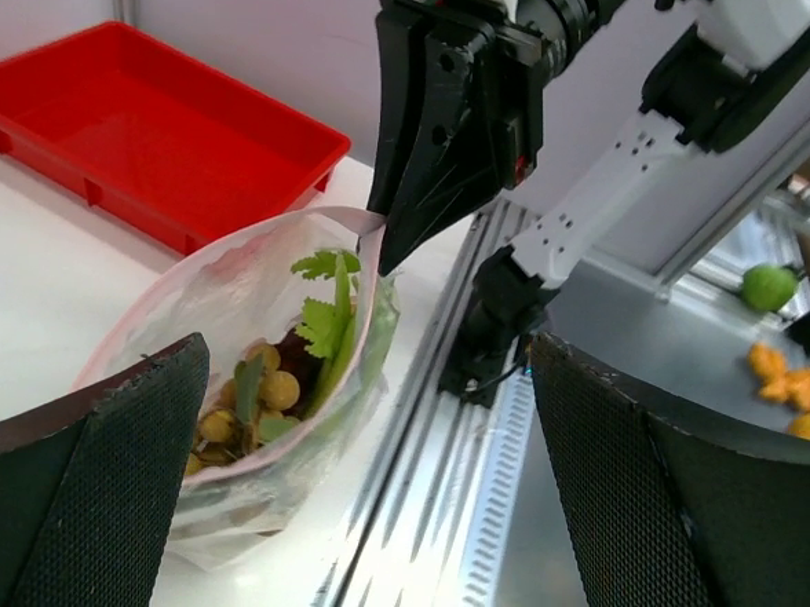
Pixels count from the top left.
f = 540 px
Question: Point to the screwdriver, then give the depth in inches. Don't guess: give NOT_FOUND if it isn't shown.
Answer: NOT_FOUND

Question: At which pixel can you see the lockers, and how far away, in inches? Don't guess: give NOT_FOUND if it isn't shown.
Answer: NOT_FOUND

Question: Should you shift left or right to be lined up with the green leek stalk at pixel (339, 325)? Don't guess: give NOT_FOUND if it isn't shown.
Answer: left

